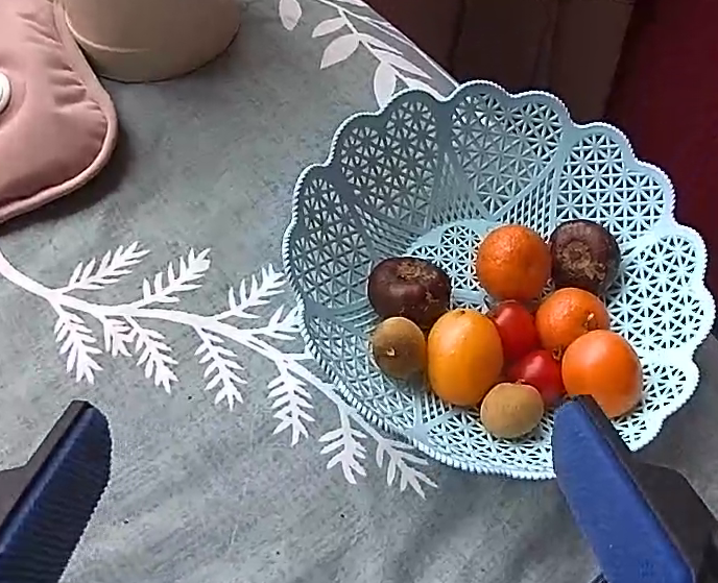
1. Tell me the distance from the viewpoint to point x=325, y=265.
Options: 158 mm | 313 mm
313 mm
2. Give the depth of point x=680, y=7 relative to the camera.
Options: 1728 mm | 865 mm
865 mm
3. Check which of point x=363, y=466 and point x=637, y=575 is farther from the camera.
Options: point x=363, y=466 | point x=637, y=575
point x=363, y=466
4. Report the depth value at point x=686, y=529.
Options: 198 mm | 127 mm | 52 mm | 81 mm
81 mm
5. I'd like the distance from the camera to point x=642, y=370.
Options: 277 mm | 170 mm
277 mm
6. Work out how far point x=379, y=504 is from the camera's viewpoint.
Options: 543 mm | 286 mm
286 mm
7. How far does point x=686, y=529 sit from point x=325, y=265?
Options: 246 mm | 138 mm | 436 mm | 78 mm
246 mm
8. Work out how far point x=637, y=575 is from point x=363, y=466.
Options: 135 mm | 218 mm | 84 mm | 351 mm
218 mm
